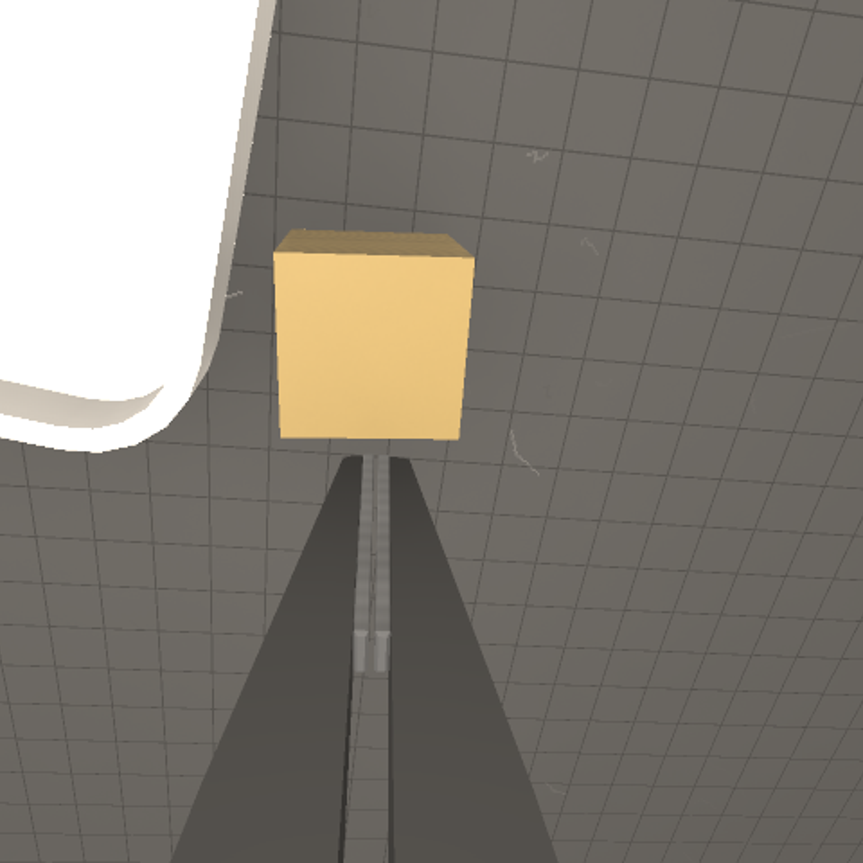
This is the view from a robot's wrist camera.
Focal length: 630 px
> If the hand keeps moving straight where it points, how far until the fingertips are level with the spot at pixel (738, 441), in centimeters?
Projected onto the approach axis, the distance from the fingertips to the spot at pixel (738, 441) comes to 3.2 centimeters.
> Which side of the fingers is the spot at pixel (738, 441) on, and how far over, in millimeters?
To line the gripper up with the spot at pixel (738, 441), it needs to move 85 millimeters to the right.
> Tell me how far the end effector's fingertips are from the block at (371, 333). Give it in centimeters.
From the fingertips, the distance to the block at (371, 333) comes to 2.6 centimeters.
